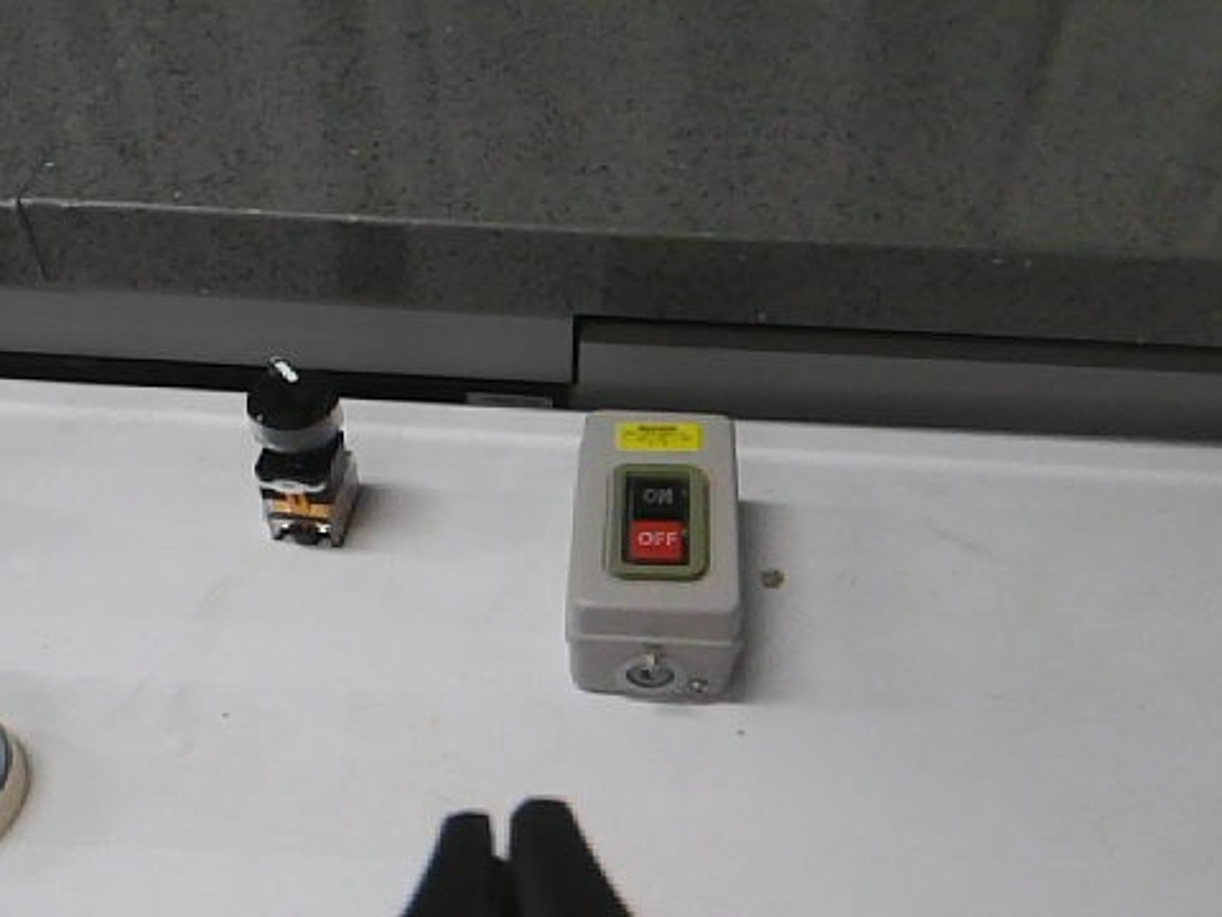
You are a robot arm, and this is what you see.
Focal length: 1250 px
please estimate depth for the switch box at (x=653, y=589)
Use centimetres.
Estimated at 41.8 cm.
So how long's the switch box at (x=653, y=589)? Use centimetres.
I'd put the switch box at (x=653, y=589) at 10.7 cm.
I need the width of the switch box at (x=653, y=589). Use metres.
Probably around 0.057 m.
